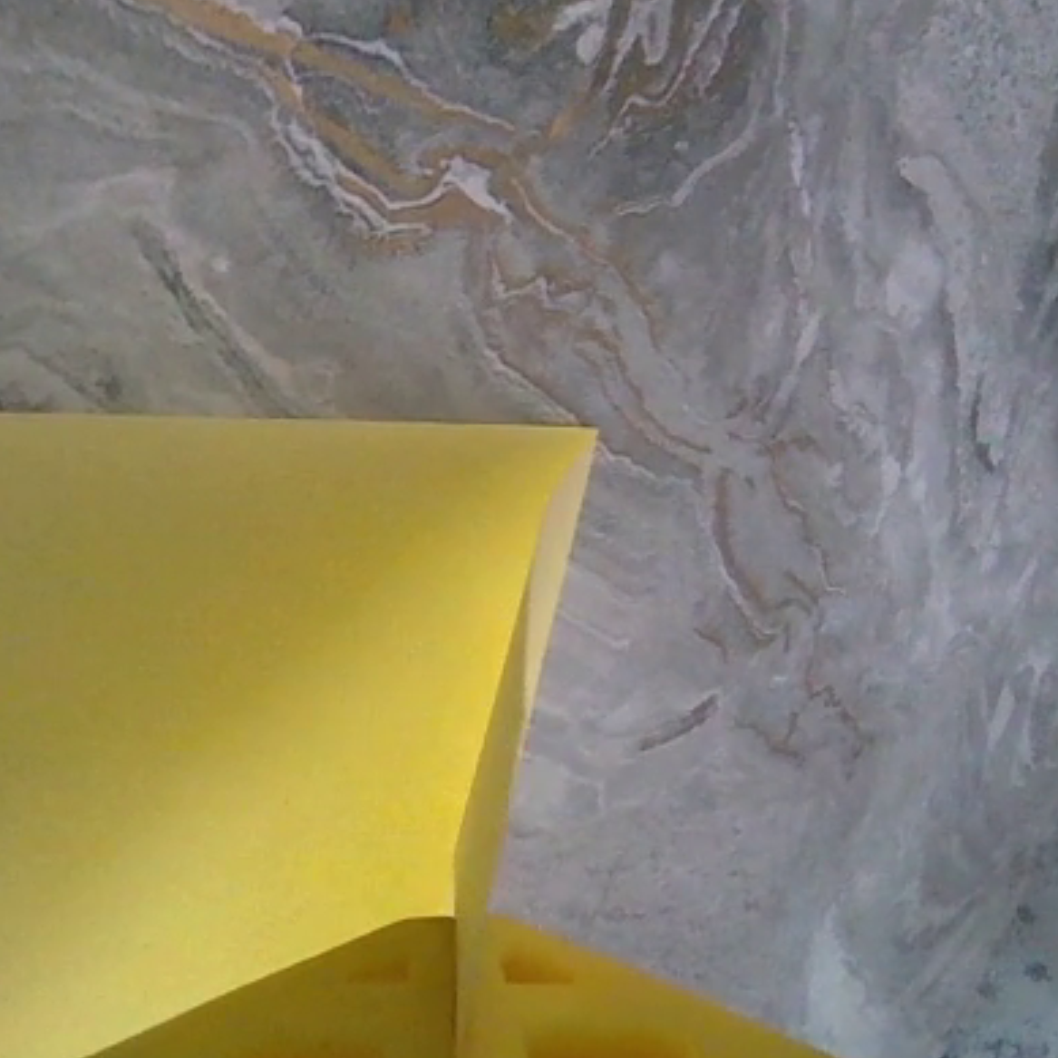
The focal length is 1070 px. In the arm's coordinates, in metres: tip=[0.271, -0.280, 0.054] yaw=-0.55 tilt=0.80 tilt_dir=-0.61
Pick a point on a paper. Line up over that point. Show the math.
Paper: at (164, 670)
Where the gripper would land: (207, 789)
Error right in the image ≈ -0.003 m
Error up in the image ≈ 0.017 m
Image right, in the arm's axes = (cos(yaw), sin(yaw)) = (cos(-0.55), sin(-0.55)) = (0.853, -0.523)
Image up, in the arm's axes = (-sin(yaw), cos(yaw)) = (0.523, 0.853)
Move = error right × image right + error up × image up = -0.003 × (0.853, -0.523) + 0.017 × (0.523, 0.853) = (0.006, 0.016) m
Target = tip + move = (0.271, -0.280) + (0.006, 0.016) = (0.277, -0.264) m
Distance to move = √(0.006² + 0.016²) = 0.017 m
Lined up already (within 0.02 m)? 0.017 < 0.02, so yes
